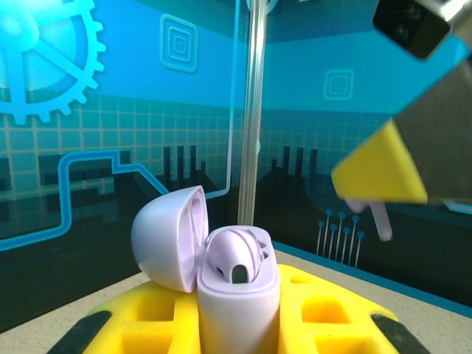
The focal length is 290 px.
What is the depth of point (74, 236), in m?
0.548
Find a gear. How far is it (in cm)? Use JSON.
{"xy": [20, 38], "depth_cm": 44.0}
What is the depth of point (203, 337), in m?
0.065
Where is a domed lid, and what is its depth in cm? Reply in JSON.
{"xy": [169, 230], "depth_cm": 6.3}
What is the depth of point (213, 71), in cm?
77.1
